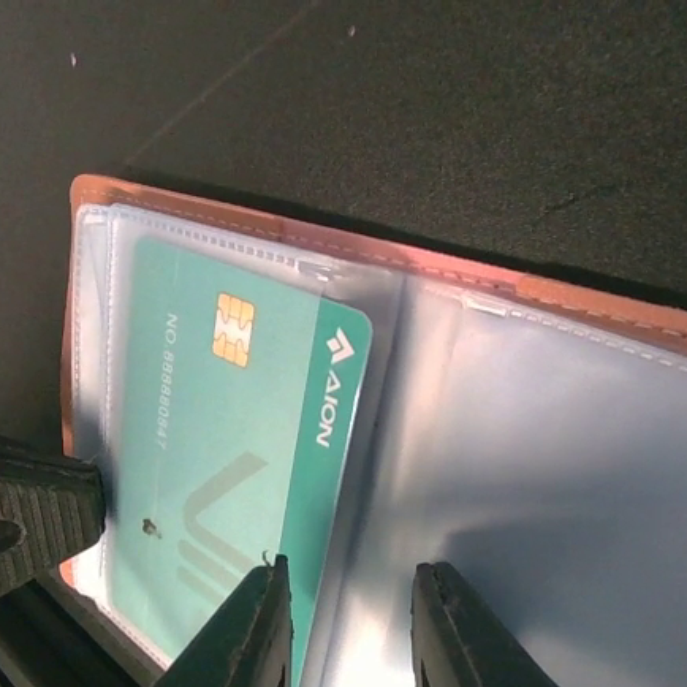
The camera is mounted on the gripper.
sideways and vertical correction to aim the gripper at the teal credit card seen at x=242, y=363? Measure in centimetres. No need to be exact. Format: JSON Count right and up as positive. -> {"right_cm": -2, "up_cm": 3}
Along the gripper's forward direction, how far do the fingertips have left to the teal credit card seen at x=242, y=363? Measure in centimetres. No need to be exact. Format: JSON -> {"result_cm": 2}
